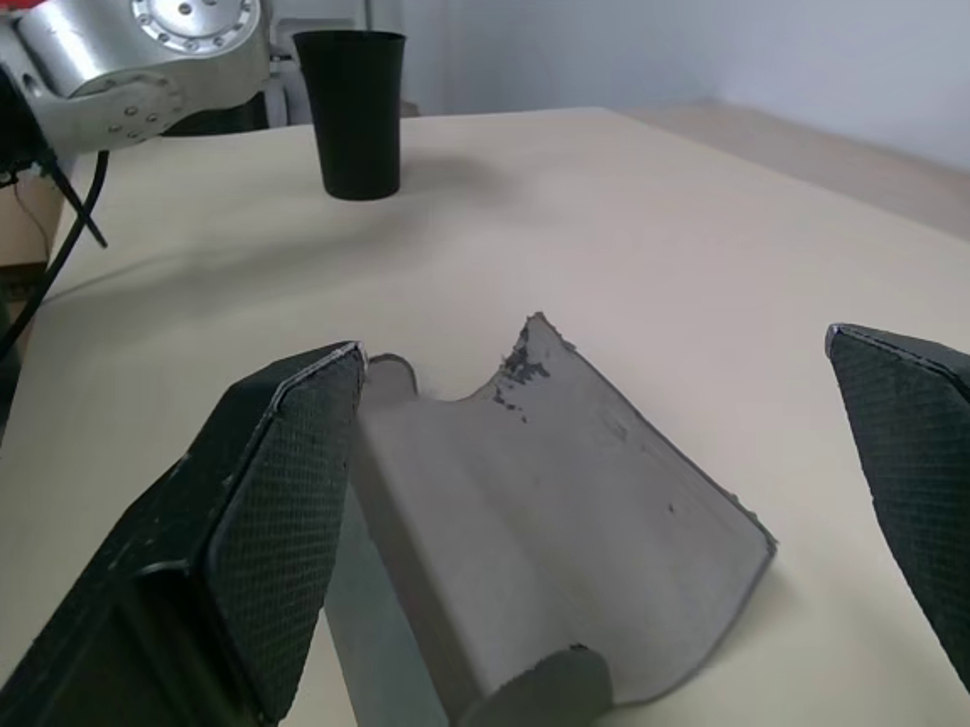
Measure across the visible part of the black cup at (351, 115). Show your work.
Real span ≈ 6.4 cm
Opposite edges: (312, 115), (398, 115)
Apparent span = 398 - 312 = 86 px
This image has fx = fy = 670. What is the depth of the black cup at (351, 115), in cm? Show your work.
Distance = focal length × real span / apparent span = 670 × 6.4 / 86 = 49.9 cm
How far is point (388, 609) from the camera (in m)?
0.165
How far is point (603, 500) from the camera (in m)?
0.224
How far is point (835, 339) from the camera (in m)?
0.098
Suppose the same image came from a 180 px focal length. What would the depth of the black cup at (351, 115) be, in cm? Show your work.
Distance = focal length × real span / apparent span = 180 × 6.4 / 86 = 13.4 cm
